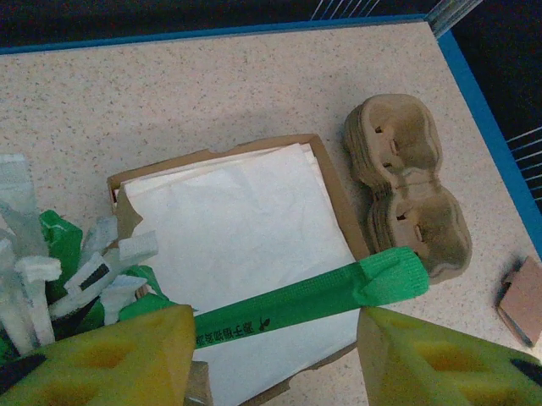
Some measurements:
Input: What is the depth value of the spot at pixel <434, 103>?
Output: 20.5 in
Input: Which sits further from the lens, the spot at pixel <206, 163> or the spot at pixel <296, 31>?
Output: the spot at pixel <296, 31>
Input: what is distance between the spot at pixel <157, 202> and the spot at pixel <296, 31>
Output: 12.5 in
